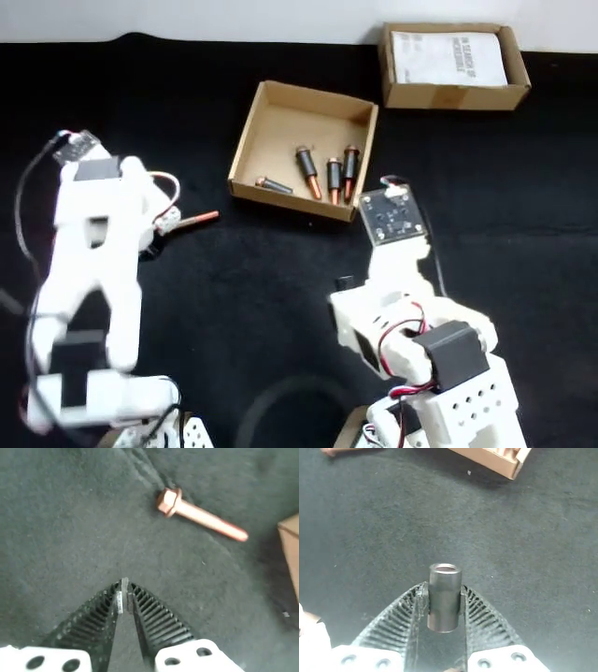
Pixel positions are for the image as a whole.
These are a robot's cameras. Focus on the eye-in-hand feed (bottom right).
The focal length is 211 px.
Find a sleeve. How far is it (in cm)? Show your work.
Position in the image: (444, 602)
Endpoints: (429, 597), (460, 598)
Apparent span = √((460 − 429)² + (598 − 597)²) = 31 px
True span ≈ 1.8 cm
Distance = focal length × true span ÷ apparent span = 211 × 1.8 ÷ 31 = 12.3 cm
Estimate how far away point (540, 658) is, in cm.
22.3
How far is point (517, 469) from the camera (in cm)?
21.9
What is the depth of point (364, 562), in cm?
26.2
